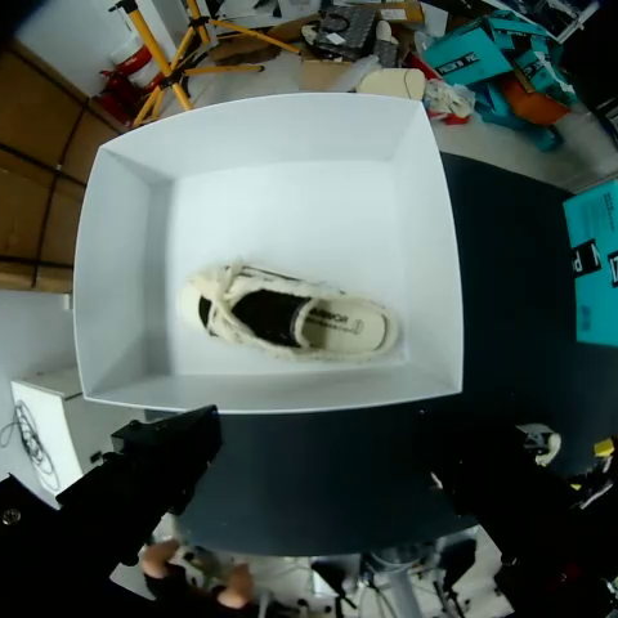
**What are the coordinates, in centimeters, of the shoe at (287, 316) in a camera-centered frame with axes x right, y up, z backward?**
(-3.4, 0.3, -27.3)

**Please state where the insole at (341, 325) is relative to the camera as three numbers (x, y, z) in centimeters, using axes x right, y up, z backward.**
(2.4, -0.7, -31.6)

